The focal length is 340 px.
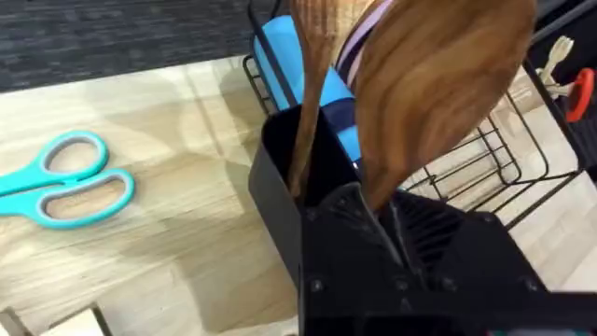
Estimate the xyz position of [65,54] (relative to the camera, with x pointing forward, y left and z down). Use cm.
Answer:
(110.3, 74.7, -37.9)

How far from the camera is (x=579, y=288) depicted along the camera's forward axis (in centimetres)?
50.9

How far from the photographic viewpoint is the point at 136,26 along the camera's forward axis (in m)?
1.24

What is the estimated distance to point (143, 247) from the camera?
0.929 feet

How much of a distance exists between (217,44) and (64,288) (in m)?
1.27

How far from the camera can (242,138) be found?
1.170 ft

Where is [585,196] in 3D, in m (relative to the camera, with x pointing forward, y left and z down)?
(0.605, -0.516, 0.045)

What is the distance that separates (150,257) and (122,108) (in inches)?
5.48

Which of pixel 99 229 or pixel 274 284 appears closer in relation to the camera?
pixel 99 229

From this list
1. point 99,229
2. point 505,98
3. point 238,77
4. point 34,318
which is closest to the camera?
point 34,318

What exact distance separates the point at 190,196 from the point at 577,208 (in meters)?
0.64

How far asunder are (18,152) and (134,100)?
0.331ft

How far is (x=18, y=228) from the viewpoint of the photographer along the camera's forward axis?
25.3 cm

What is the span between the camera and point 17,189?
0.25 m

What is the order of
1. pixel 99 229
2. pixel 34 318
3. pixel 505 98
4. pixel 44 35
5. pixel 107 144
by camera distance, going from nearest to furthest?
pixel 34 318 → pixel 99 229 → pixel 107 144 → pixel 505 98 → pixel 44 35

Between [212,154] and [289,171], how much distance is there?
0.11 m

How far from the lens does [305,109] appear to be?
0.774 ft

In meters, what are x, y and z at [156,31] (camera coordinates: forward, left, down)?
(1.268, 0.521, -0.523)

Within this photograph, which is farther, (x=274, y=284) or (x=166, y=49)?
(x=166, y=49)

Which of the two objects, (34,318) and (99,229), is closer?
(34,318)

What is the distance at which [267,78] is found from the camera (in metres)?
0.33

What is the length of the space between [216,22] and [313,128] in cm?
133.8

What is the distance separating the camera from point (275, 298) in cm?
31.5
